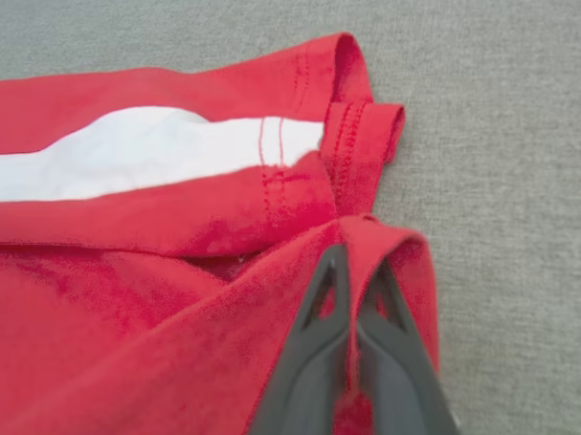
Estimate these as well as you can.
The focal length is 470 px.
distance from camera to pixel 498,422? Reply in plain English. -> I'd say 113 mm.
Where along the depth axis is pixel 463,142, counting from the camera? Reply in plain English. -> It's about 158 mm away.
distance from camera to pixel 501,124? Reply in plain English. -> 157 mm from the camera.
